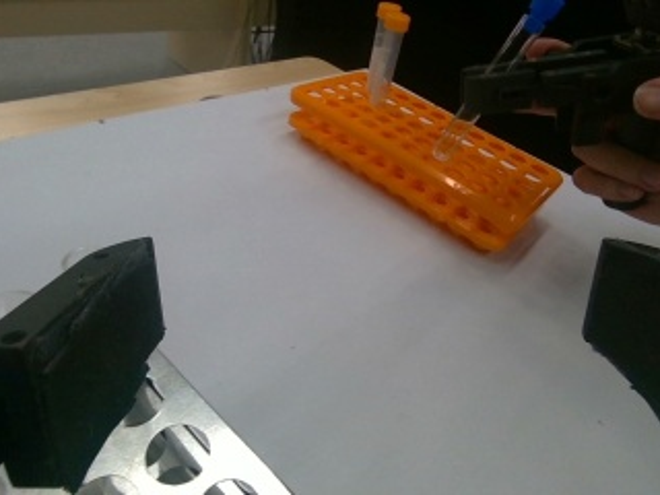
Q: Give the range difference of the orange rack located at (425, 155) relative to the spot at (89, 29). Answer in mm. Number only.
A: -1028
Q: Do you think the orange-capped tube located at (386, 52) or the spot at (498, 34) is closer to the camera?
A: orange-capped tube located at (386, 52)
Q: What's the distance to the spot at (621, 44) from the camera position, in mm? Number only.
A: 270
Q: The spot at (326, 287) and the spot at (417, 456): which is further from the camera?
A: spot at (326, 287)
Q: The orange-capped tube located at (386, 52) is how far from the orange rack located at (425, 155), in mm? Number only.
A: 104
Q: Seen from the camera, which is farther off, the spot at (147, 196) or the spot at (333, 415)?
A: spot at (147, 196)
